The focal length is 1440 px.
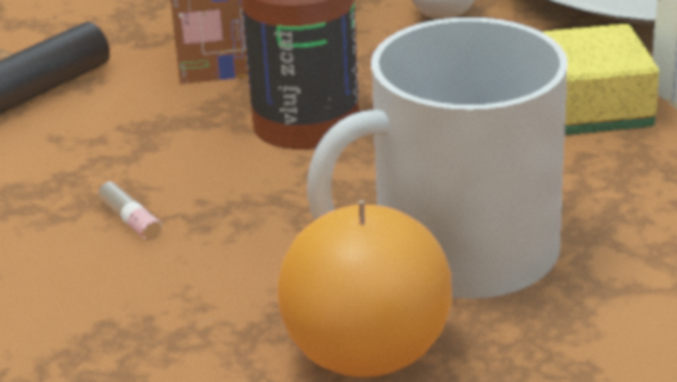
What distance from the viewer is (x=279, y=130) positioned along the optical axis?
746mm

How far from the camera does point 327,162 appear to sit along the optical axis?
1.985 ft

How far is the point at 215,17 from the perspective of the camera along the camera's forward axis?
79.5 cm

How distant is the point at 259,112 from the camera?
0.750 meters

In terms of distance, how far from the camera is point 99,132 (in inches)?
30.45
